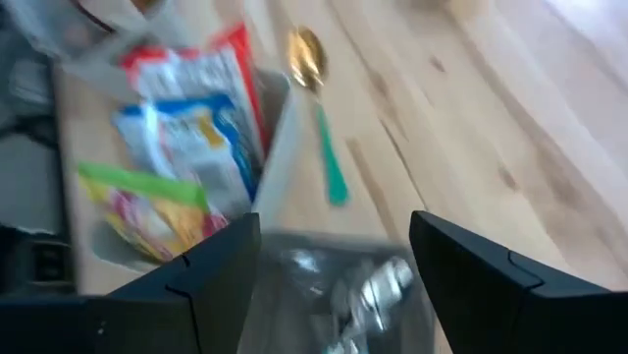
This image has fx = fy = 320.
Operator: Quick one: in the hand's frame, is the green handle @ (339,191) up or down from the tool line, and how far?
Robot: 0.074 m down.
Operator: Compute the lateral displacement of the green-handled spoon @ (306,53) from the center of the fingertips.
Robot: 0.018 m left.
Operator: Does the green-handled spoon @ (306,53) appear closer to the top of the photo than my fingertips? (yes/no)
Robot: Yes.
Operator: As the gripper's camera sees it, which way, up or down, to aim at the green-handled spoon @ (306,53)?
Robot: Up.
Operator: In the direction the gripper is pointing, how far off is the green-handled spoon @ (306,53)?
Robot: About 0.282 m.
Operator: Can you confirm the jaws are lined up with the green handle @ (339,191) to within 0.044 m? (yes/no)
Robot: No.
